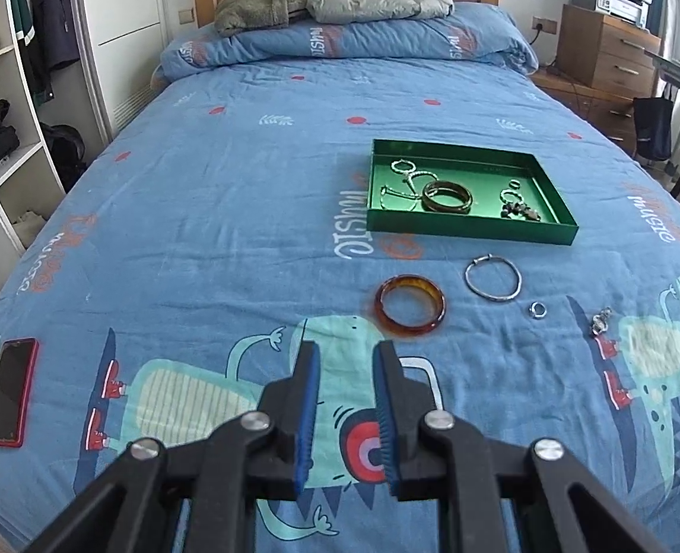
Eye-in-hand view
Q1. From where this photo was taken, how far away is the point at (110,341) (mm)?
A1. 371 millimeters

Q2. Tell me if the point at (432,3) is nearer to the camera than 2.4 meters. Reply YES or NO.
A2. YES

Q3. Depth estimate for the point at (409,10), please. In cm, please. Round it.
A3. 111 centimeters

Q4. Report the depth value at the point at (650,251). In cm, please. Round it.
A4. 43 centimeters

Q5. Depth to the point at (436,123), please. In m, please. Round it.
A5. 0.74 meters

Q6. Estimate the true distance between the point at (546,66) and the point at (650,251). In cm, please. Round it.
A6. 177 centimeters

